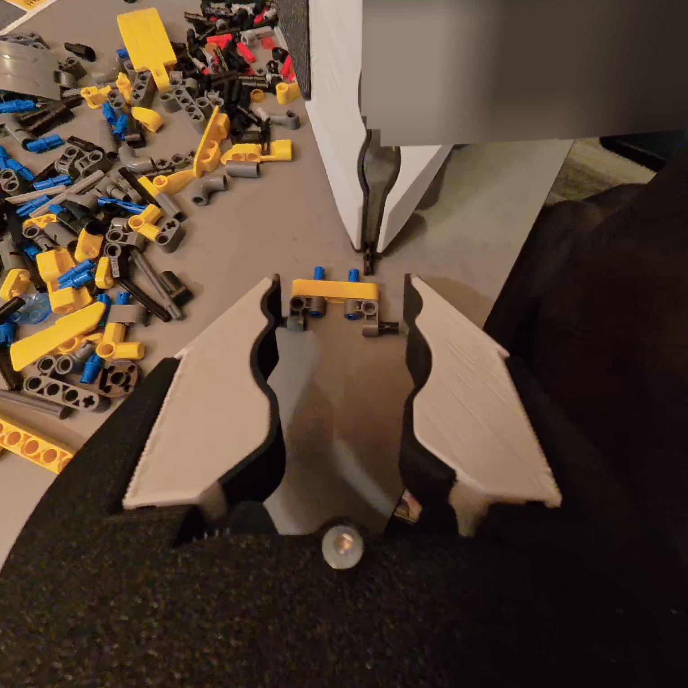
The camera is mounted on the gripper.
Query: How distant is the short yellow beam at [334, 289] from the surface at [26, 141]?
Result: It's about 183 millimeters.
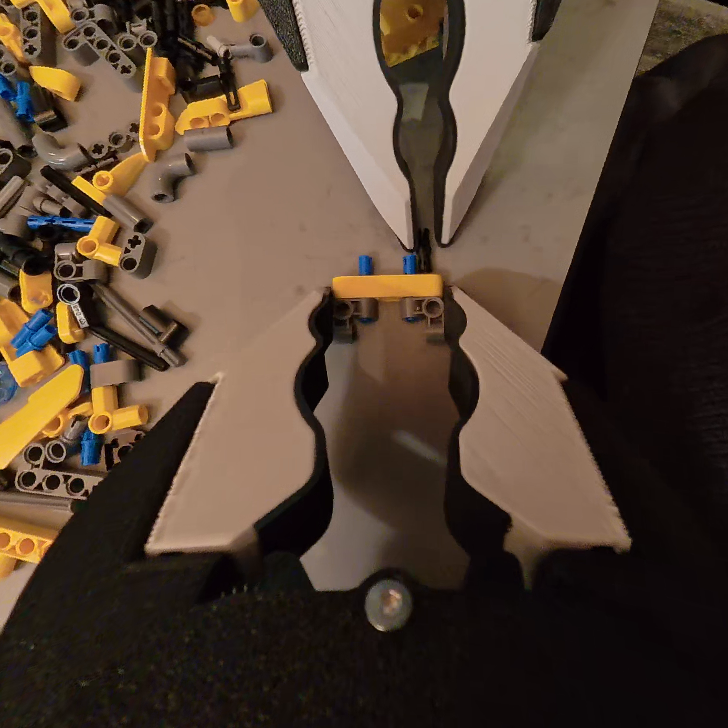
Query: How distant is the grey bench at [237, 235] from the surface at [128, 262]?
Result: It's about 39 millimeters.
